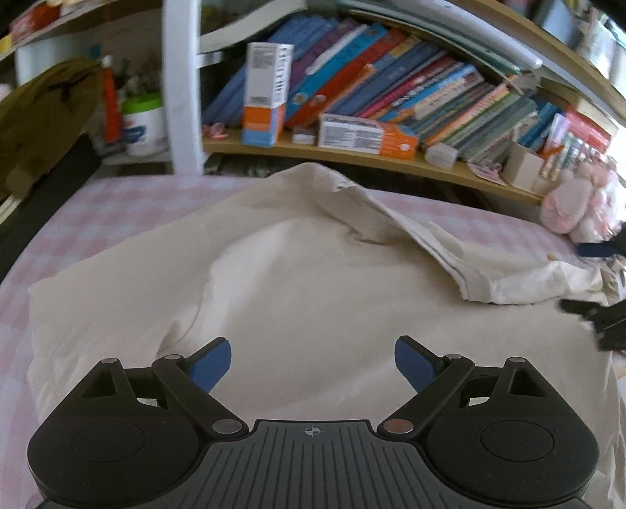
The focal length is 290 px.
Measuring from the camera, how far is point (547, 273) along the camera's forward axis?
26.3 cm

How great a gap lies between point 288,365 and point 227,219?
18.2 cm

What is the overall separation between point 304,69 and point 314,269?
29.9 centimetres

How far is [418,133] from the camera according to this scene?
41.9 centimetres

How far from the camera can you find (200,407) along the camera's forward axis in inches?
2.56

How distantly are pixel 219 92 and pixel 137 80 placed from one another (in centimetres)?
19.4

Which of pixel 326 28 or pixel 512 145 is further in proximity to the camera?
pixel 512 145

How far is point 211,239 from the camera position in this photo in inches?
11.11

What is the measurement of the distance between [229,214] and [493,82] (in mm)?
473

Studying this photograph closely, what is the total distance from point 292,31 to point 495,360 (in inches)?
18.55

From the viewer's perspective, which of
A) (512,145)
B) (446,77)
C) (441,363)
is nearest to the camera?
(441,363)

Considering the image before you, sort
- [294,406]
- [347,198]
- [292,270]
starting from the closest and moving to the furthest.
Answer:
[294,406] → [292,270] → [347,198]

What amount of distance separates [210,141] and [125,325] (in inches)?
11.12

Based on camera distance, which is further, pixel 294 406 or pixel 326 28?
pixel 326 28

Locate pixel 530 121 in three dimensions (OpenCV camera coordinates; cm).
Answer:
(39.8, -27.3, 37.6)

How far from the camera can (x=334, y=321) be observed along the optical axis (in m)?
0.230

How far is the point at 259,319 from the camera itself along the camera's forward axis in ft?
0.731

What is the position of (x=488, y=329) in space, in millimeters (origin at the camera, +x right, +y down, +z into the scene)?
(163, 56, 236)

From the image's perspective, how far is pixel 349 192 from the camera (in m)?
0.294

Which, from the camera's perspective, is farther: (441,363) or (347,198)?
(347,198)

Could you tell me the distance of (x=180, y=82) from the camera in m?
0.280

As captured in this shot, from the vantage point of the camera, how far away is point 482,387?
0.260 ft

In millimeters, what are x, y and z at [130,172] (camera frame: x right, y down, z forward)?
(-300, -160, 393)
